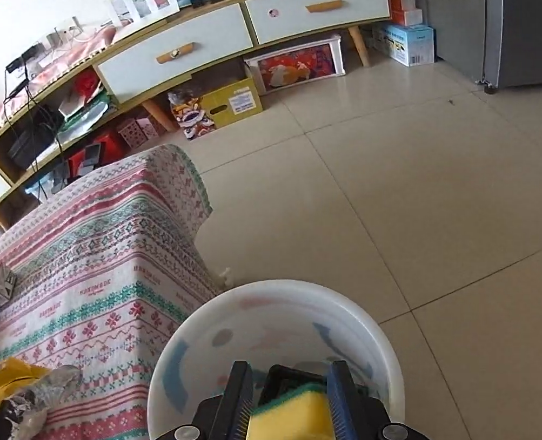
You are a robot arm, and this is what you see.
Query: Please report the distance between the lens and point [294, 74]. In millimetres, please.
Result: 1138
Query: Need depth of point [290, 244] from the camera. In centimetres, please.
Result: 68.4
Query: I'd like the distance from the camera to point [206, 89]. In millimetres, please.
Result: 1112
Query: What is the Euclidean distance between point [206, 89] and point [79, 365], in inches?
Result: 41.3
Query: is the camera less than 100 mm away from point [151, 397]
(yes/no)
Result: no
